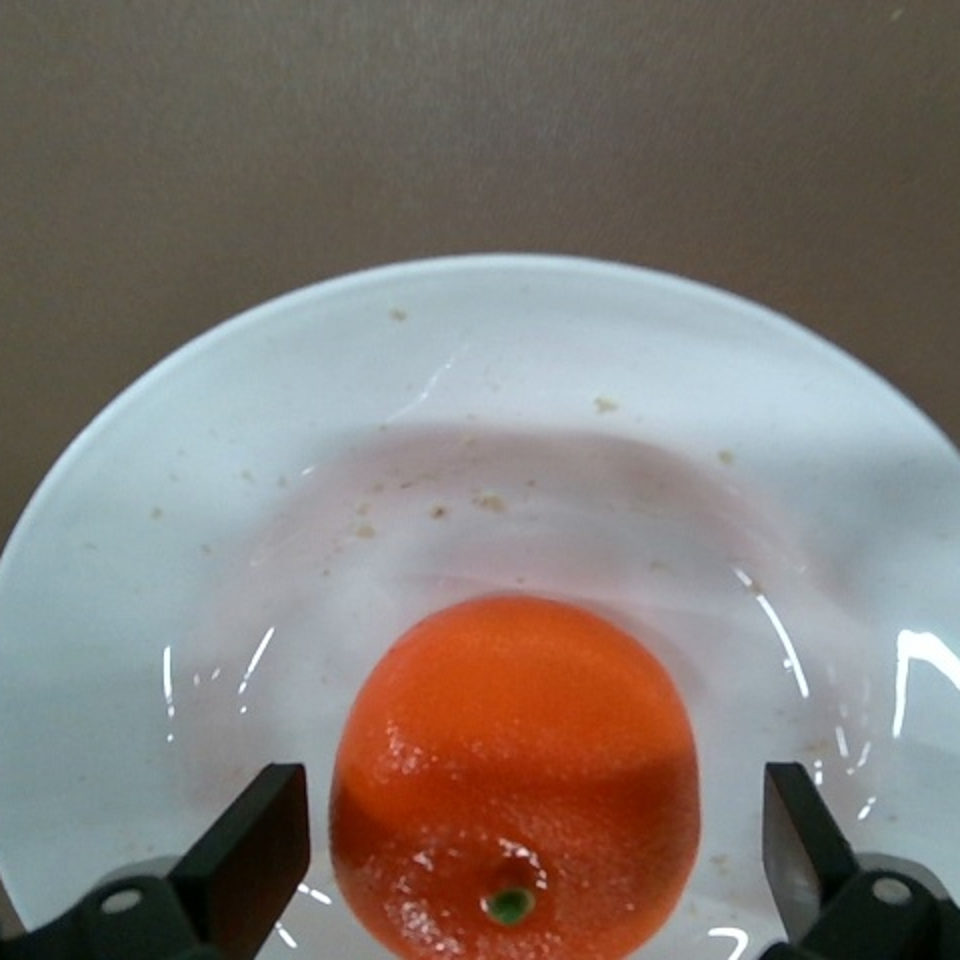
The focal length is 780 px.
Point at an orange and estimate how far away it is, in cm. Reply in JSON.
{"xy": [515, 791], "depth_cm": 13.1}
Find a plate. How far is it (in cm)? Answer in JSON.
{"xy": [405, 441], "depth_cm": 16.0}
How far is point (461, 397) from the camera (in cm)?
15.5
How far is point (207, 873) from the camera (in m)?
0.115
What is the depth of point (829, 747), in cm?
18.1
